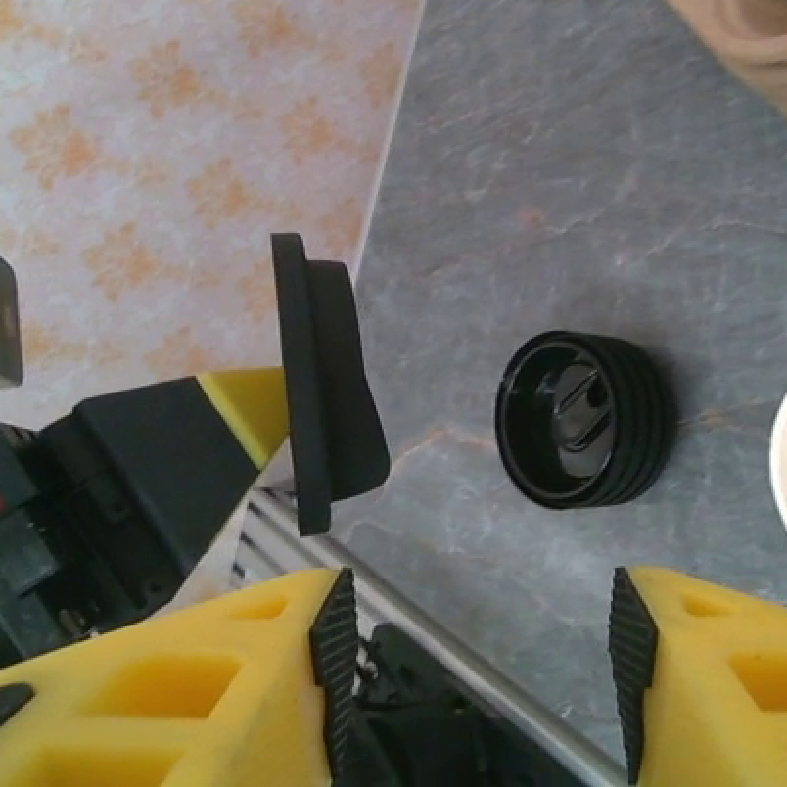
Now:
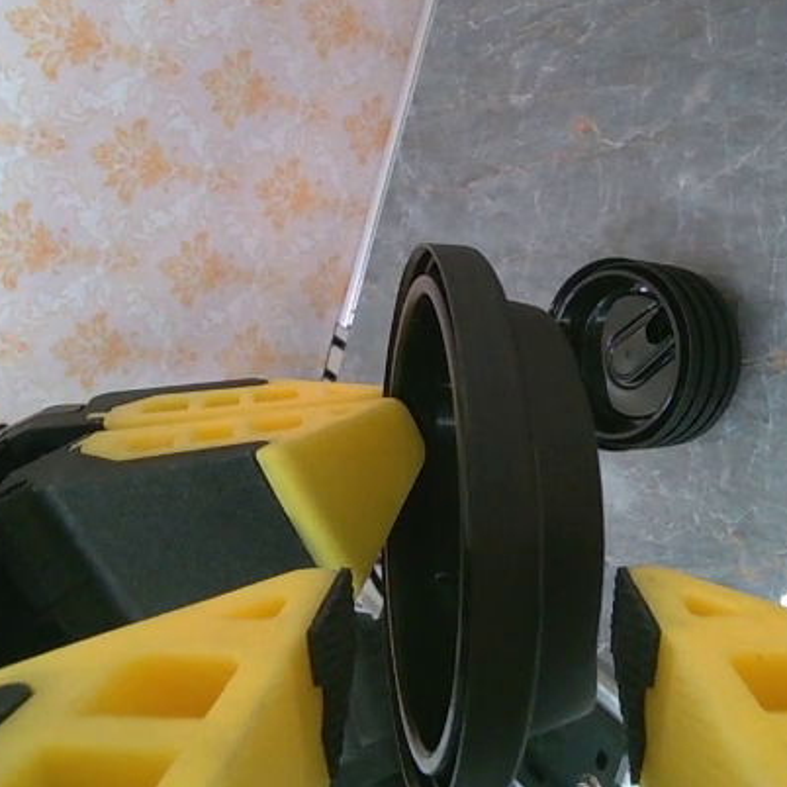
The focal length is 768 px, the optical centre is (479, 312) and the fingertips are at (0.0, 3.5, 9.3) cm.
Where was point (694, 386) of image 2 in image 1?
[629, 443]
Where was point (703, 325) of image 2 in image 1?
[635, 387]
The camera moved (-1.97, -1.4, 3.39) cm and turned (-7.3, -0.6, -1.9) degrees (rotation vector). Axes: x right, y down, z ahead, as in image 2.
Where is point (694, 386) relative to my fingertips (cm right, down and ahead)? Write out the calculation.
In image 1: (629, 443)
Lens distortion: small
Corrected for the turn = (629, 443) rotated by (7.3, 0.6, 1.9) degrees = (632, 349)
Shift in x = 632 − 694 = -62 px
Pixels from centre = 632 − 479 = 153 px
Depth = (focal length × move right − pixels from centre × move ahead) / shift = (768 × (-1.97) − 153 × 3.39) / (-62) = (-1512.96 − 518.67) / (-62) = -2031.63 / (-62) = 32.8 cm
Right of the camera = (x − centre x) × depth / focal length = (694 − 479) × 32.8 / 768 = 9.2 cm
Down from the camera = (y − centre y) × depth / focal length = (386 − 312) × 32.8 / 768 = 3.2 cm
Offset = (right, down, depth) − fingertips = (9.2, 3.2, 32.8) − (0.0, 3.5, 9.3) = (9.2, -0.3, 23.5) cm
Would the fingertips close on that exact spot? no
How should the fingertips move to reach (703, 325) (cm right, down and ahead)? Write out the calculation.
In image 1: (635, 387)
Lens distortion: small
Corrected for the turn = (635, 387) rotated by (7.3, 0.6, 1.9) degrees = (642, 294)
Shift in x = 642 − 703 = -61 px
Pixels from centre = 642 − 479 = 163 px
Depth = (focal length × move right − pixels from centre × move ahead) / shift = (768 × (-1.97) − 163 × 3.39) / (-61) = (-1512.96 − 552.57) / (-61) = -2065.53 / (-61) = 33.9 cm
Right of the camera = (x − centre x) × depth / focal length = (703 − 479) × 33.9 / 768 = 9.9 cm
Down from the camera = (y − centre y) × depth / focal length = (325 − 312) × 33.9 / 768 = 0.6 cm
Offset = (right, down, depth) − fingertips = (9.9, 0.6, 33.9) − (0.0, 3.5, 9.3) = (9.9, -2.9, 24.6) cm
Would the fingertips close on that exact spot? no
